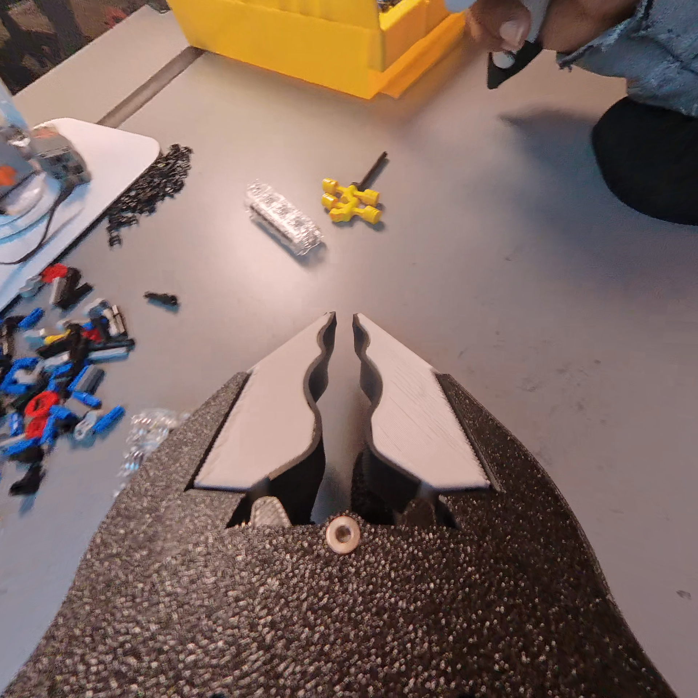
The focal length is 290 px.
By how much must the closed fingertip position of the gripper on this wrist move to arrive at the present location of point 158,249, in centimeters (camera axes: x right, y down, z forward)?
(-14.4, -6.0, 6.9)

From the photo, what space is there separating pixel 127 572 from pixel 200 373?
0.139m

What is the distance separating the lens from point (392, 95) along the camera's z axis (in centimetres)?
27.3

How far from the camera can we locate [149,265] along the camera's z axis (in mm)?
215

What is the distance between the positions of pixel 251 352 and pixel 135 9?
6.973ft

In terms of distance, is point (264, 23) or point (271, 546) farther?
point (264, 23)

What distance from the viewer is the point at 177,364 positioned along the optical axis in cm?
18.1

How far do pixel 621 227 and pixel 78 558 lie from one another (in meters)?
0.363

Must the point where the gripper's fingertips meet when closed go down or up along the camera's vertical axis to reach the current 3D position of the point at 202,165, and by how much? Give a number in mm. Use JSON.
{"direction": "up", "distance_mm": 148}

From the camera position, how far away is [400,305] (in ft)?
0.605

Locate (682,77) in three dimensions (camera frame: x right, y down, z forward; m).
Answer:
(0.205, -0.167, 0.180)

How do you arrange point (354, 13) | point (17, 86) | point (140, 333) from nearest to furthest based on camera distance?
point (140, 333) → point (354, 13) → point (17, 86)

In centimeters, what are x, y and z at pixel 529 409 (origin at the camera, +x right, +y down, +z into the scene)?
(9.4, 3.2, 15.2)

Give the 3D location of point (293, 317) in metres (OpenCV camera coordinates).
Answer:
(-0.036, -0.020, 0.188)

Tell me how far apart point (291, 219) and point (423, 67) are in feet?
0.761

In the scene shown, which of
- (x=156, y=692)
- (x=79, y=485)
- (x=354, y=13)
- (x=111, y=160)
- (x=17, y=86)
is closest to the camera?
(x=156, y=692)

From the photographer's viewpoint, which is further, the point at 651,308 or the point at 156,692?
the point at 651,308

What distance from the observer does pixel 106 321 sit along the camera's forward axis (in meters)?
0.189

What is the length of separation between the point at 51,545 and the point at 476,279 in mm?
272

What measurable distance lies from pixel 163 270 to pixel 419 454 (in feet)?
0.732

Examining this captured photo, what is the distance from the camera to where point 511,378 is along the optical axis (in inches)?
6.27

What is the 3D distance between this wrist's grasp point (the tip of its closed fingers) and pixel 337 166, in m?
0.164

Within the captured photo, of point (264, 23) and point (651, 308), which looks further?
point (264, 23)

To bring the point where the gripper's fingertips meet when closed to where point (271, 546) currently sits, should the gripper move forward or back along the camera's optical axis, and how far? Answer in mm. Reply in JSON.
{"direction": "back", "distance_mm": 102}

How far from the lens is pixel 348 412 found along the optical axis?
16.0 cm

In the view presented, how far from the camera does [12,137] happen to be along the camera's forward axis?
0.780 feet

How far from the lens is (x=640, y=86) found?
0.194m
